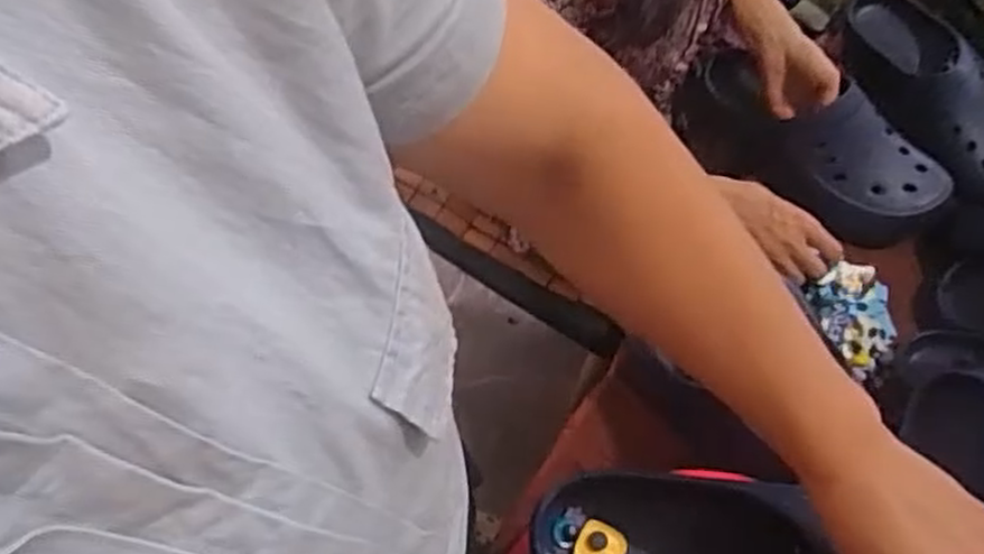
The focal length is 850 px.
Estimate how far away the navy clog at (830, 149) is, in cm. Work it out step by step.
Edge pixels: (685, 77), (944, 210)
True size ≈ 30.6 cm
Size in the image = √((944 - 685)² + (210 - 77)²) = 291 px
Depth = focal length · true size / size in the image = 850 · 30.6 / 291 = 89.4 cm
